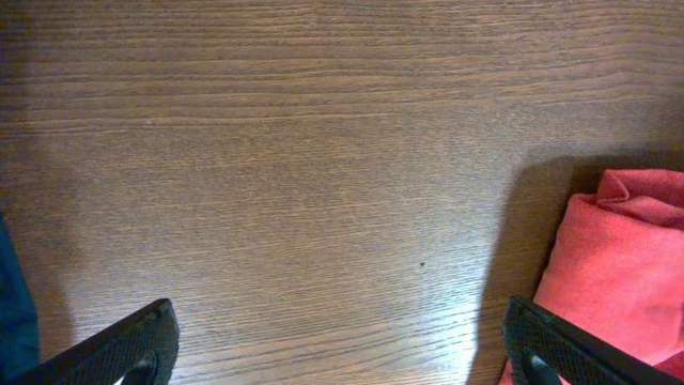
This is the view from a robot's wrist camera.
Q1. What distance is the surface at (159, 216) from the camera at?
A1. approximately 202 mm

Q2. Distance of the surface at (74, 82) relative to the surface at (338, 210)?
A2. approximately 161 mm

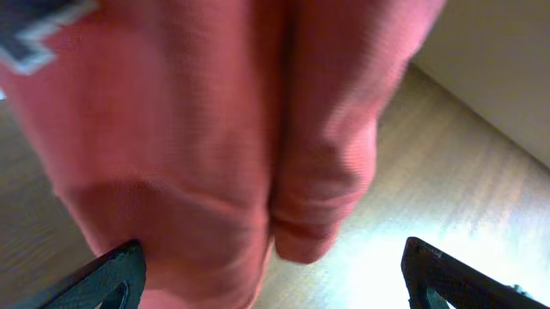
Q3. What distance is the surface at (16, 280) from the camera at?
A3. approximately 310 mm

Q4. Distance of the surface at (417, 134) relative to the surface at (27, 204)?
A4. approximately 660 mm

